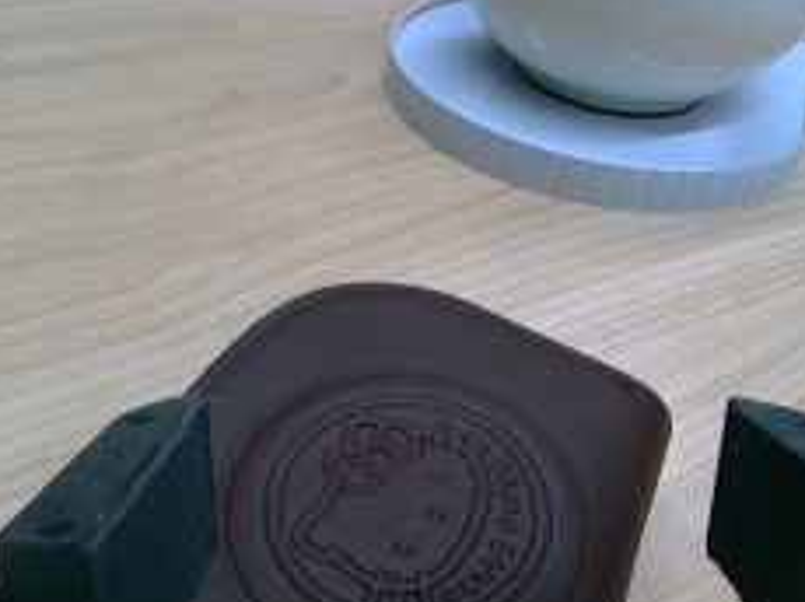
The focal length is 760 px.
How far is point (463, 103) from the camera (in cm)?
26.8
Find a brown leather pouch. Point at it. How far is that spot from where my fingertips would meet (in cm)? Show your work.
Where the fingertips would meet: at (457, 453), depth ≈ 11.4 cm
Brown leather pouch: at (439, 449), depth ≈ 13.7 cm
Forward = object depth - fingertip depth = 13.7 - 11.4 = 2.3 cm
Right of the fingertips ≈ -0.1 cm
Down from the fingertips ≈ 0.1 cm
Distance = √(forward² + right² + down²) = √(2.3² + (-0.1)² + 0.1²) = 2.3 cm
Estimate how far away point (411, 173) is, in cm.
25.9
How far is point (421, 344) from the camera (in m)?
0.153
